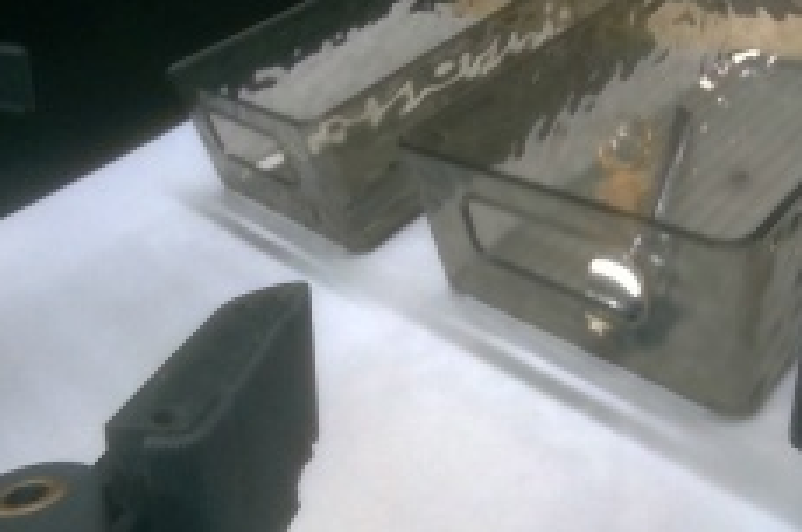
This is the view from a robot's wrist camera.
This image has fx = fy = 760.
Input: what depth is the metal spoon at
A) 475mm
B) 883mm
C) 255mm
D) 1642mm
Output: C
